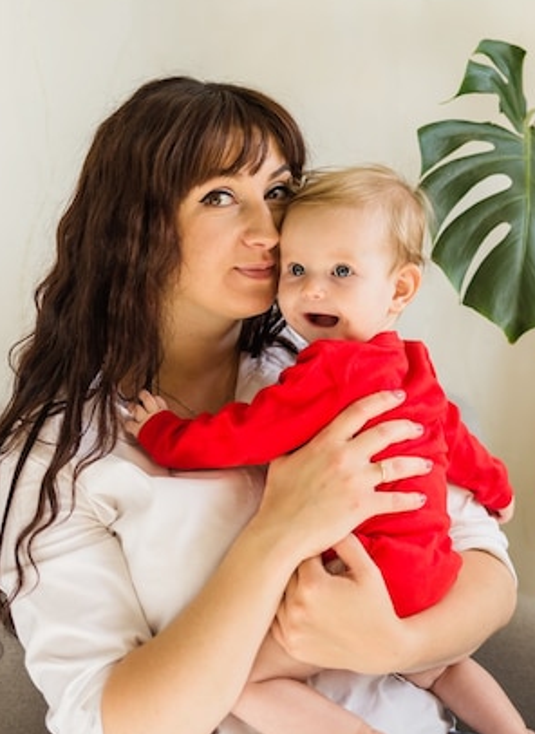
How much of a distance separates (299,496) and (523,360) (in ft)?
4.51

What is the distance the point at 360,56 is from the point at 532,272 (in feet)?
2.34

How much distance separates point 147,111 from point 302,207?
0.75ft

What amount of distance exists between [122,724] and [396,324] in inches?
51.0

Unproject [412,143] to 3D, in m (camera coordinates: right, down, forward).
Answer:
(0.28, -0.43, 2.41)

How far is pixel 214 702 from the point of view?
4.25 feet

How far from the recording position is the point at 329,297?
1.49m

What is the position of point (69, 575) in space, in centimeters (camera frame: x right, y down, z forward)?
(-22, 23, 139)

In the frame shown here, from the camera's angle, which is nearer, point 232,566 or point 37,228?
point 232,566

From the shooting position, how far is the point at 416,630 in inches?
56.4

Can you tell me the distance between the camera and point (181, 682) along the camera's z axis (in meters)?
1.29

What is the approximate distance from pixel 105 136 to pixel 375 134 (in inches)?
34.9

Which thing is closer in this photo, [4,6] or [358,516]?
[358,516]

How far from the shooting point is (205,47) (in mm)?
2143

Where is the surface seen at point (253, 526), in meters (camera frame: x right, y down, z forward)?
(-0.02, 0.18, 1.39)

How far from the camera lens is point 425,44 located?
2.39 meters

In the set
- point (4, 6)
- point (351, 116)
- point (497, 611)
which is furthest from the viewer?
point (351, 116)

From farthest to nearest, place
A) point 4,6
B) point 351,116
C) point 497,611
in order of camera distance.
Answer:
point 351,116 > point 4,6 > point 497,611

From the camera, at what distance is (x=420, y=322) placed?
2.49m

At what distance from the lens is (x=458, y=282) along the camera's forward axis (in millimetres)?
1841

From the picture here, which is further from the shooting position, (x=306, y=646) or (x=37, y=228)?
(x=37, y=228)

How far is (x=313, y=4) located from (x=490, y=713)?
1289 millimetres

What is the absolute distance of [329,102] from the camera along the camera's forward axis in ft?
7.56
